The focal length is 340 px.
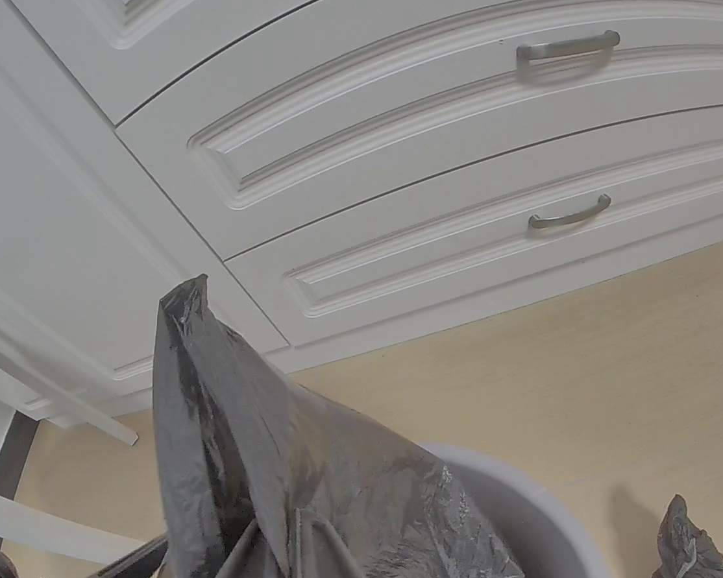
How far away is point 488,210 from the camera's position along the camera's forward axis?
0.372 metres

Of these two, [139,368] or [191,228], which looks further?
[139,368]

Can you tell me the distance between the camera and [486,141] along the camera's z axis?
1.035 feet

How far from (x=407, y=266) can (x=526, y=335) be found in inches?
8.46

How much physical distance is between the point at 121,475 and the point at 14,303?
411mm

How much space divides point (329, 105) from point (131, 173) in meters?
0.197

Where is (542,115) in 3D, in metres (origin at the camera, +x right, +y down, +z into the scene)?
(0.176, -0.166, 0.300)

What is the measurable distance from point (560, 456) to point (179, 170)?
518 millimetres

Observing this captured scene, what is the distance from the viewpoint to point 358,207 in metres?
0.348

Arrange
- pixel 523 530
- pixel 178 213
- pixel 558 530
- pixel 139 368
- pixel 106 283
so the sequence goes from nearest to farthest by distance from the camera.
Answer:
pixel 558 530, pixel 523 530, pixel 178 213, pixel 106 283, pixel 139 368

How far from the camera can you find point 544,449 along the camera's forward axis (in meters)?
0.366

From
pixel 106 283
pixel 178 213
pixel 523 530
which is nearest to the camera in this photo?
pixel 523 530

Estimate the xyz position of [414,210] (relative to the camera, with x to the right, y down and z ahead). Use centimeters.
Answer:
(5.7, -8.2, 36.1)

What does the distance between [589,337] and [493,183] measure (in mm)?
266

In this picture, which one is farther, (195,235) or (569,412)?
(569,412)

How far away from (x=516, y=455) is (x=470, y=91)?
38.8 cm

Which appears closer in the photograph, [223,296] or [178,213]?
[178,213]

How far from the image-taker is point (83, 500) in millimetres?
478

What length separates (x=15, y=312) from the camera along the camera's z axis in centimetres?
34.6

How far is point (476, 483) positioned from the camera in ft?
0.576

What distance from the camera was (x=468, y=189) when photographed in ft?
1.151

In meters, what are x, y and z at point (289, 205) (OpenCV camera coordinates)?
(-0.070, -0.085, 0.333)

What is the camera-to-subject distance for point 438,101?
0.284 meters
